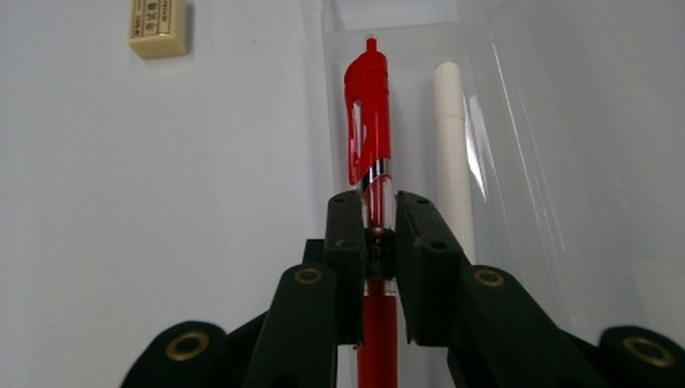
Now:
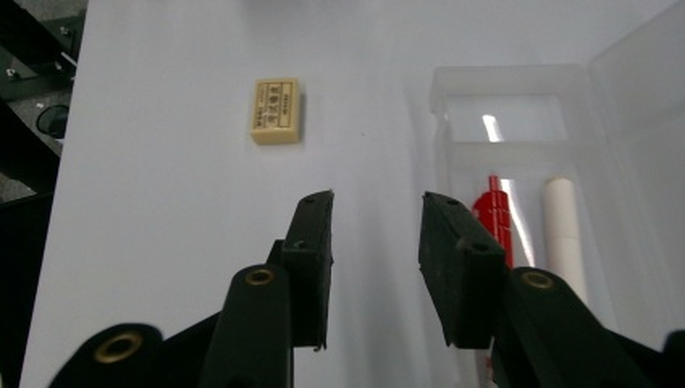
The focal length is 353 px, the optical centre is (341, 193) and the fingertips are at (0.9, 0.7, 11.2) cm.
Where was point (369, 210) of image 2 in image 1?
[262, 131]
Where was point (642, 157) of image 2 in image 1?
[521, 31]
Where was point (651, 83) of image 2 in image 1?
out of view
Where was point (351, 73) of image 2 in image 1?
out of view
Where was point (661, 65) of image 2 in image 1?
out of view
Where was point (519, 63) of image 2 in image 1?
out of view
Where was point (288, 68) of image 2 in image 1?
out of view
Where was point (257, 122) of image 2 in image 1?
[135, 30]
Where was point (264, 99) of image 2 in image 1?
[142, 6]
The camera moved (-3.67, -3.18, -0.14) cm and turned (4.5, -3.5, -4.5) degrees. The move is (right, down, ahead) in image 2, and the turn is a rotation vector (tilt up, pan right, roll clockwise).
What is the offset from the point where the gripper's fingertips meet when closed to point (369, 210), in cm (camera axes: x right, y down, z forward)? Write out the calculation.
In image 1: (262, 131)
Lens distortion: small
Corrected for the turn = (262, 131) rotated by (-4.5, 3.5, 4.5) degrees = (289, 155)
Shift in x = 289 - 369 = -80 px
Pixels from centre = 289 - 341 = -52 px
Depth = (focal length · move right - pixels from centre · move ahead) / shift = (353 · (-3.67) - (-52) · (-0.14)) / (-80) = (-1295.51 - 7.28) / (-80) = -1302.79 / (-80) = 16.3 cm
Right of the camera = (x - centre x) · depth / focal length = (369 - 341) · 16.3 / 353 = 1.3 cm
Down from the camera = (y - centre y) · depth / focal length = (210 - 193) · 16.3 / 353 = 0.8 cm
Offset = (right, down, depth) - fingertips = (1.3, 0.8, 16.3) - (0.9, 0.7, 11.2) = (0.4, 0.1, 5.1) cm
If I closed now, would that point be between the fingertips? no
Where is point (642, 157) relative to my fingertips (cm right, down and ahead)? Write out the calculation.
In image 1: (521, 31)
Lens distortion: small
Corrected for the turn = (521, 31) rotated by (-4.5, 3.5, 4.5) degrees = (554, 74)
Shift in x = 554 - 642 = -88 px
Pixels from centre = 554 - 341 = 213 px
Depth = (focal length · move right - pixels from centre · move ahead) / shift = (353 · (-3.67) - 213 · (-0.14)) / (-88) = (-1295.51 - (-29.82)) / (-88) = -1265.69 / (-88) = 14.4 cm
Right of the camera = (x - centre x) · depth / focal length = (642 - 341) · 14.4 / 353 = 12.3 cm
Down from the camera = (y - centre y) · depth / focal length = (157 - 193) · 14.4 / 353 = -1.5 cm
Offset = (right, down, depth) - fingertips = (12.3, -1.5, 14.4) - (0.9, 0.7, 11.2) = (11.4, -2.2, 3.2) cm
If I closed now, would that point be between the fingertips? no
